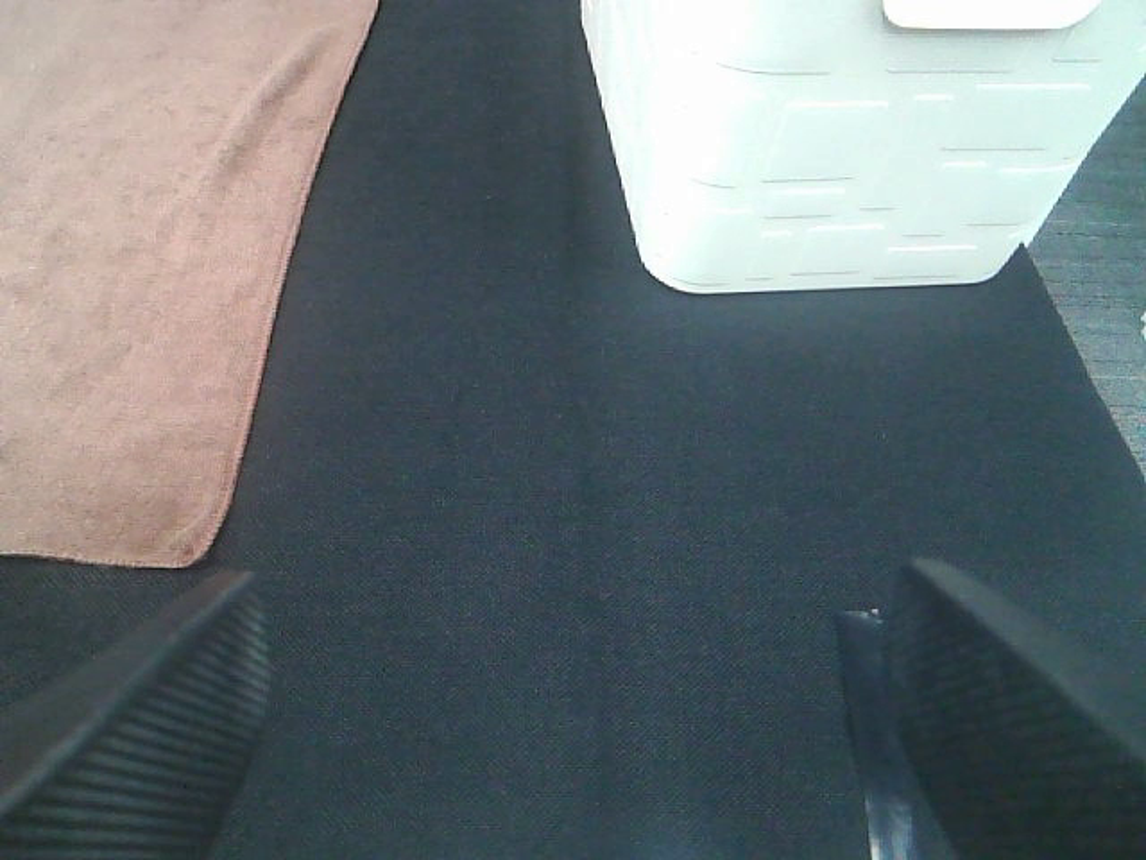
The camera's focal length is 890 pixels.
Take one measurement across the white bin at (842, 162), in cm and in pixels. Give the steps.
Actual span ≈ 24.3 cm
Opposite edges: (613, 146), (1091, 146)
Span in pixels = 1091 − 613 = 478 px
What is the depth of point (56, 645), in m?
0.351
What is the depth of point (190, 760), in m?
0.097
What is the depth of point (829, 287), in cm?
48.7
